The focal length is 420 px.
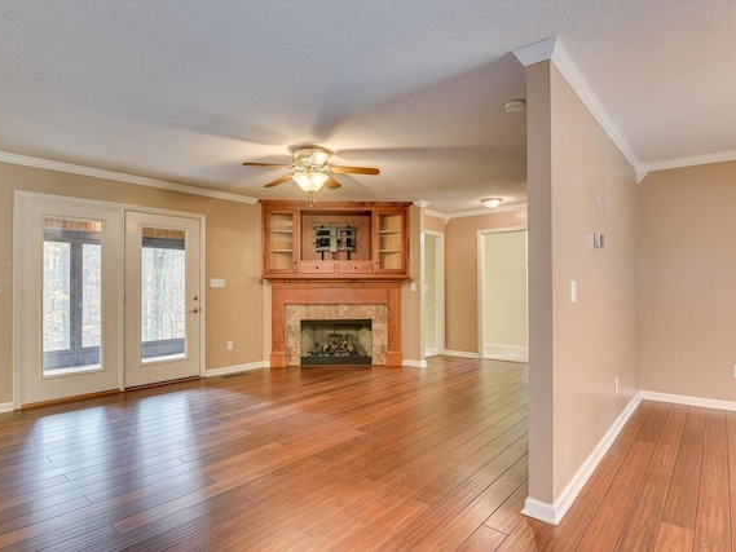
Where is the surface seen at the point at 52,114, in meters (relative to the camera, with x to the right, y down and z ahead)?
(-2.24, -1.15, 2.92)

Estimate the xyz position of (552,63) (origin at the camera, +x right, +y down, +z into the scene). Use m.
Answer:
(0.94, -1.08, 2.19)

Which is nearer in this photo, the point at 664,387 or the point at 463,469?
the point at 463,469

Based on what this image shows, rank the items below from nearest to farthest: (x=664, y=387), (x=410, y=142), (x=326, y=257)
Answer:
1. (x=410, y=142)
2. (x=664, y=387)
3. (x=326, y=257)

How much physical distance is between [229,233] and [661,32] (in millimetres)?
4884

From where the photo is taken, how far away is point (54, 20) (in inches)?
75.0

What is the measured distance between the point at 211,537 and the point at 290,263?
15.0ft

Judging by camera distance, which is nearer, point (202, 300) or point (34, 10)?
point (34, 10)

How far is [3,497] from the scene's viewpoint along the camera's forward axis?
231 cm

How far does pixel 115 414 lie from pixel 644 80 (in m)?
4.80

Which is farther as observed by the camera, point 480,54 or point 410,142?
point 410,142

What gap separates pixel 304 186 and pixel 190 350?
2.75 metres

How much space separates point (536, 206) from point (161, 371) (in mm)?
4540

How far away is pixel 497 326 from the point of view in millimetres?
8078

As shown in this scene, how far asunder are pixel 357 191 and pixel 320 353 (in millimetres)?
2507

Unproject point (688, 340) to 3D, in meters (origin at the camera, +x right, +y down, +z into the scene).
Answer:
(3.12, 0.63, 4.21)

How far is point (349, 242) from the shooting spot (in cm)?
628

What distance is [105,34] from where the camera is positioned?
6.62 ft

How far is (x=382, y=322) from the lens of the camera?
6256mm

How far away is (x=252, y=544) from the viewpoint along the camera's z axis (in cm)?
193

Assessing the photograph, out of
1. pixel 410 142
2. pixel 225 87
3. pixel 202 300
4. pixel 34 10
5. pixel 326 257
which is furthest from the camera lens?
pixel 326 257

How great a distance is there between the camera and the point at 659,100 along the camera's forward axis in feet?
9.26

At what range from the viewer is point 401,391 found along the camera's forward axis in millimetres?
4710
